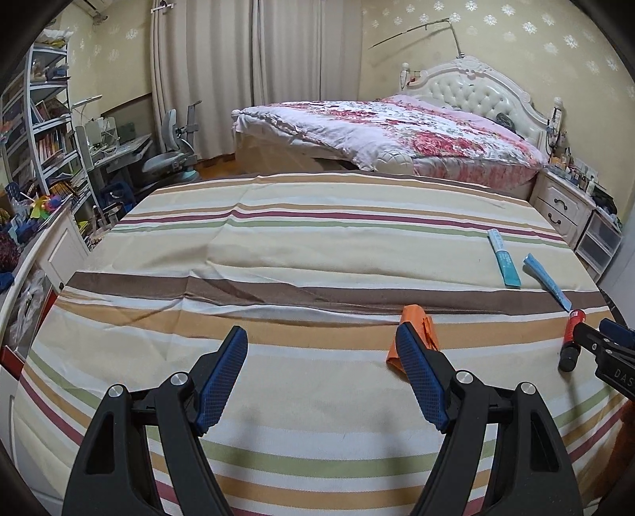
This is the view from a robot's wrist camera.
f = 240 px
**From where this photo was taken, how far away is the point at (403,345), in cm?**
I'd say 10.6 cm.

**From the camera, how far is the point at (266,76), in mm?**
It's 1973 mm away.

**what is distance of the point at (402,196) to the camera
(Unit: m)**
Looks like 0.330 m.

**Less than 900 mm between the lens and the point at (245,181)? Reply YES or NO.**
YES

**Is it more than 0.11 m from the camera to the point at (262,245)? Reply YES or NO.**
YES

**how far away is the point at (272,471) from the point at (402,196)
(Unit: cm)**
roughly 34.9 cm

